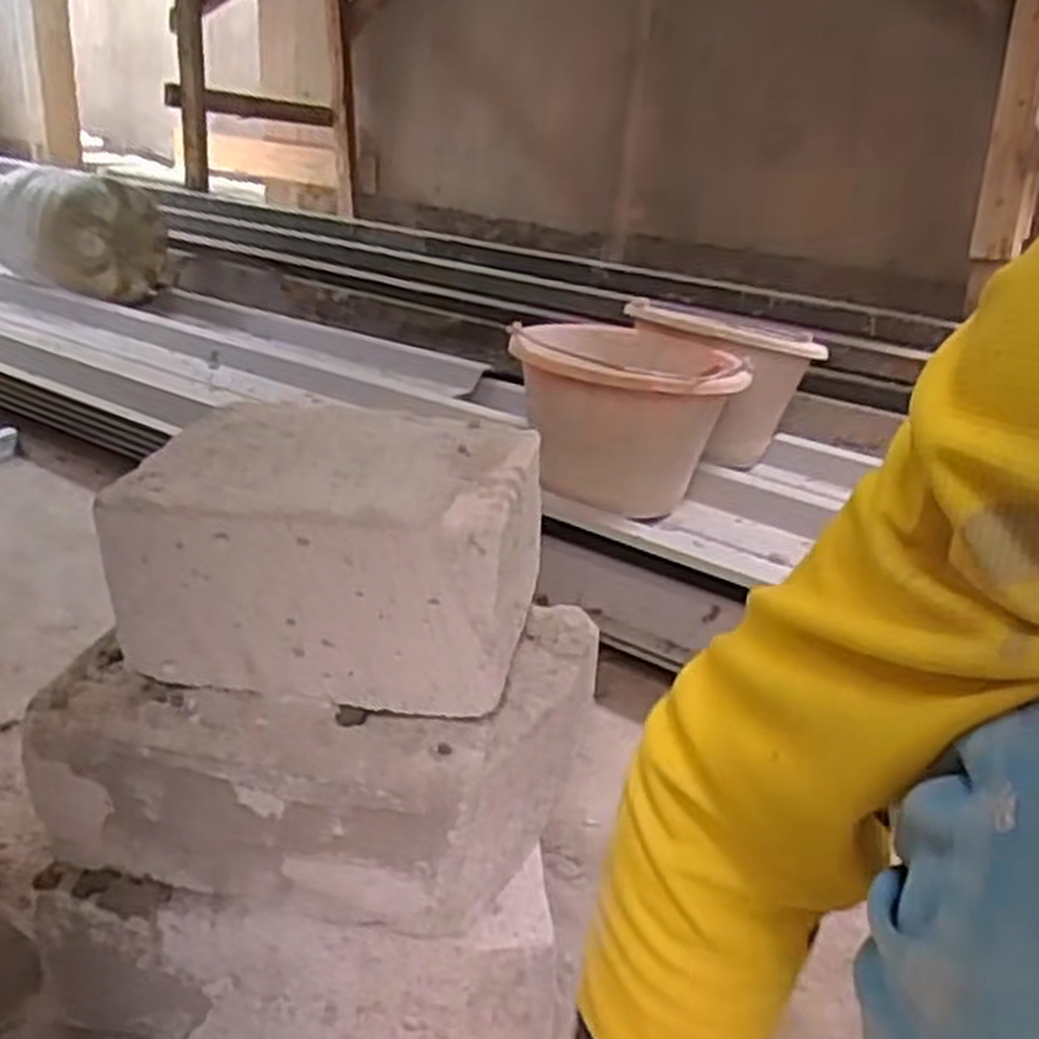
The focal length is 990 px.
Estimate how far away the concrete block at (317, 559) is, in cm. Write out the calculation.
Opposite edges: (103, 559), (540, 559)
Physical span ≈ 23.6 cm
Apparent span = 540 - 103 = 437 px
Depth = focal length * physical span / apparent span = 990 * 23.6 / 437 = 53.5 cm
